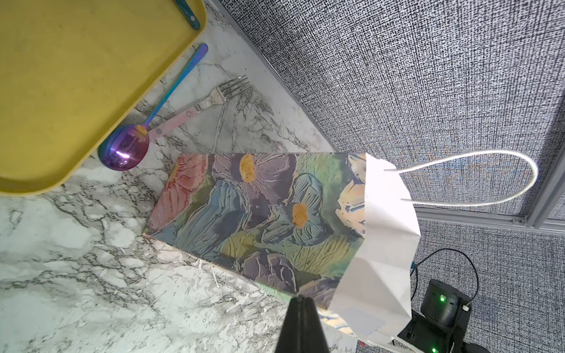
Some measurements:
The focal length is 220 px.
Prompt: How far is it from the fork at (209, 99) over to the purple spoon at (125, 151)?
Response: Approx. 13.7 cm.

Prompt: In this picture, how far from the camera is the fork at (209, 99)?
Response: Approx. 35.1 cm.

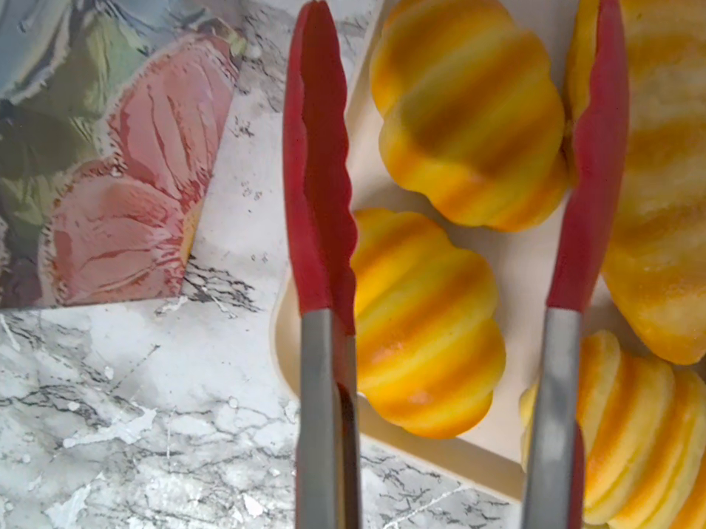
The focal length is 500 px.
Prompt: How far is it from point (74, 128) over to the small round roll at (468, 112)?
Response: Approx. 11.8 cm.

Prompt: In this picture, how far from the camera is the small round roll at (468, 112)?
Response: Approx. 16.2 cm.

